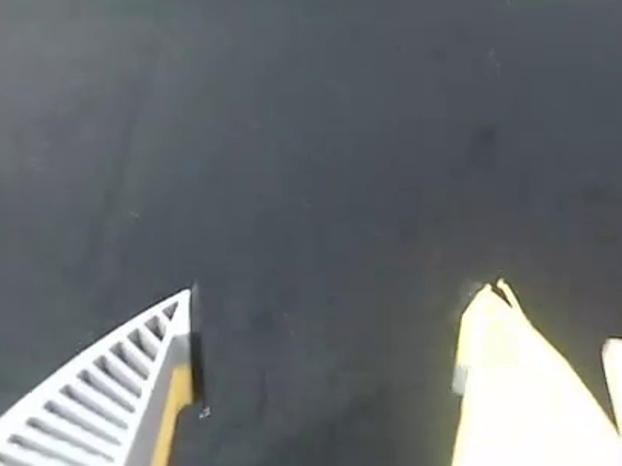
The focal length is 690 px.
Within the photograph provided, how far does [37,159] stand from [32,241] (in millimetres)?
52

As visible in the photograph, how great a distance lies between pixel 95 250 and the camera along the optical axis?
27.1cm

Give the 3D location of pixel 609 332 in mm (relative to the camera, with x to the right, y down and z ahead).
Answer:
(100, 33, 250)

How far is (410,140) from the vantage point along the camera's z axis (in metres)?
0.32

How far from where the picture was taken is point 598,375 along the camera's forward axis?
0.787ft

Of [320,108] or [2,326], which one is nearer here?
[2,326]

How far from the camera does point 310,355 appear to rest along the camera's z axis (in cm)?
24.1

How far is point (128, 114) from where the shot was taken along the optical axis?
328 millimetres

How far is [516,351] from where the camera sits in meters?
0.11

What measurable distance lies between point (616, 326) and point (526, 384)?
0.549 feet

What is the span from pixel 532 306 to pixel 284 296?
87 millimetres

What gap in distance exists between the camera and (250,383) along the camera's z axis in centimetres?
23.4

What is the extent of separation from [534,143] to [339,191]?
0.09 metres

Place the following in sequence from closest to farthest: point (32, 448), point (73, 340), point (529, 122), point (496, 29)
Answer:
point (32, 448) → point (73, 340) → point (529, 122) → point (496, 29)

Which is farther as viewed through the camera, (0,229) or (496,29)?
(496,29)

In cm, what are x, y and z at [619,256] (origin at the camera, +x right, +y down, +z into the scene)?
(11.3, 0.8, 27.3)

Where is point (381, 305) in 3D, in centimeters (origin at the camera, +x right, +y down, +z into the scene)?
(2.5, 2.6, 25.6)

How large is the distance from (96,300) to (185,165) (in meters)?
0.08

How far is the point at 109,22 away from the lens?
0.39 m

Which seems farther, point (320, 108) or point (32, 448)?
point (320, 108)

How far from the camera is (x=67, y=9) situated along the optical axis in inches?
15.51

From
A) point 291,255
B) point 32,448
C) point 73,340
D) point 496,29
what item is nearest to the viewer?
point 32,448

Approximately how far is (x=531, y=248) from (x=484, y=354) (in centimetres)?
17.5
